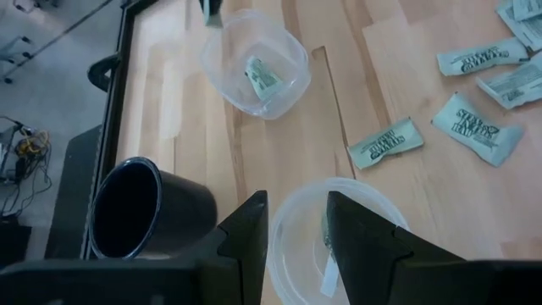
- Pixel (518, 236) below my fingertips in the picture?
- Yes.
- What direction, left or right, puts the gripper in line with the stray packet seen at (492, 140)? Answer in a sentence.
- The stray packet seen at (492, 140) is positioned to the gripper's right.
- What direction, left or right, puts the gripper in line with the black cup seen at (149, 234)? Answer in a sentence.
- The black cup seen at (149, 234) is positioned to the gripper's left.
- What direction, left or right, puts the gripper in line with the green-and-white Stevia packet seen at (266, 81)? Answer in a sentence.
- The green-and-white Stevia packet seen at (266, 81) is positioned to the gripper's left.
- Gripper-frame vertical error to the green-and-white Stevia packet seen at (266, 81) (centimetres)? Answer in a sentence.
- The TCP, moving up or down in gripper coordinates to center on the green-and-white Stevia packet seen at (266, 81), needs to go 2.5 cm up.
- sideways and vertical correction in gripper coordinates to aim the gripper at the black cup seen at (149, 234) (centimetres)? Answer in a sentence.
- To line the gripper up with the black cup seen at (149, 234) in its own frame, it should move 11.6 cm left and 8.8 cm down.
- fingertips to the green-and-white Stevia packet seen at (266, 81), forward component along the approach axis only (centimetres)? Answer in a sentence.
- The remaining forward travel before the fingers are even with the green-and-white Stevia packet seen at (266, 81) is 24.7 cm.
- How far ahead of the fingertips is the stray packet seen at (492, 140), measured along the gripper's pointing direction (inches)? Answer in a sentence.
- Along the gripper's pointing direction, the stray packet seen at (492, 140) lies ahead of the fingertips by 4.2 in.
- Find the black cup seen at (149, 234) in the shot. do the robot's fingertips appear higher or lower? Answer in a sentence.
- In the shot, the robot's fingertips appear higher than the black cup seen at (149, 234).
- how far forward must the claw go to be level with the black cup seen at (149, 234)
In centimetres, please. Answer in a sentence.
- The approach-axis offset between the TCP and the black cup seen at (149, 234) is 9.9 cm.
